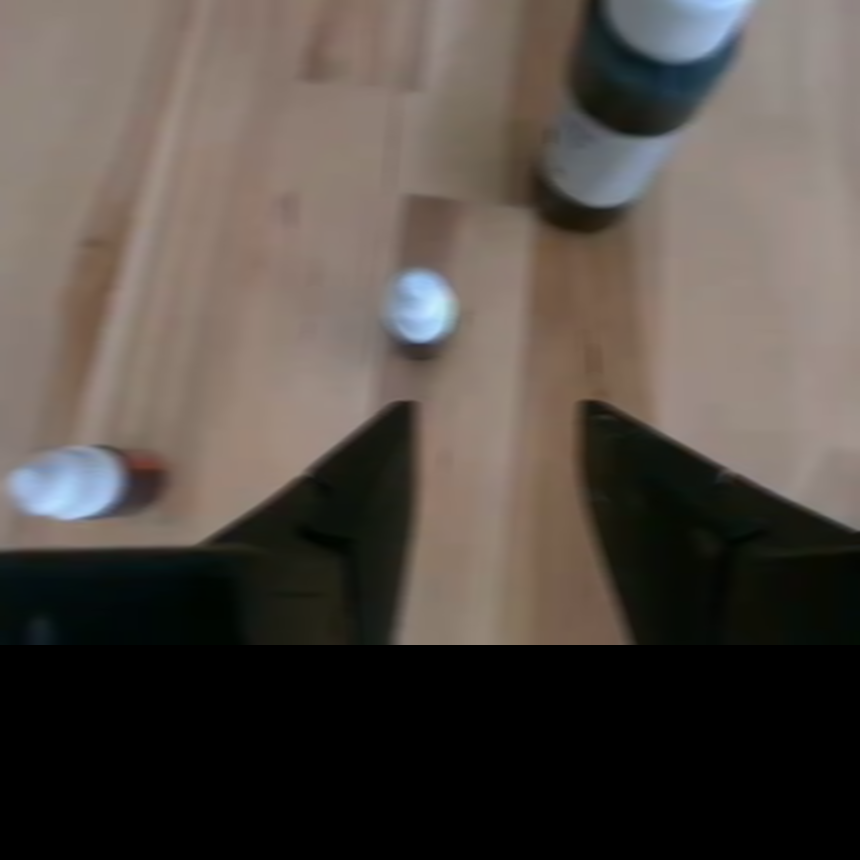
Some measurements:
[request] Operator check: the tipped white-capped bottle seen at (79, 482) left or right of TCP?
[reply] Pretty sure it's left.
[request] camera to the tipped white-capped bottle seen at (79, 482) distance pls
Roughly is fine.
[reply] Estimated at 137 millimetres.
